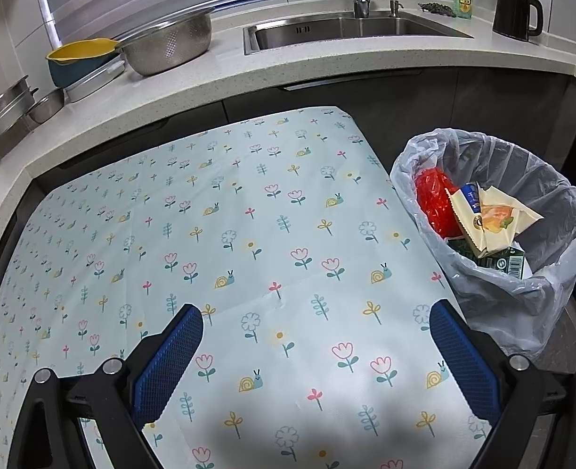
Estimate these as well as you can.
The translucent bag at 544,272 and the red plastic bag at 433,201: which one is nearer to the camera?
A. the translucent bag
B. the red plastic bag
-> A. the translucent bag
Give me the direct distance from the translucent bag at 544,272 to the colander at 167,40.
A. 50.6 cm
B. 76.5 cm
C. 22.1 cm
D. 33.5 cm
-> B. 76.5 cm
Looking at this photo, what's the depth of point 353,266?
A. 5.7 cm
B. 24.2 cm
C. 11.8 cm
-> B. 24.2 cm
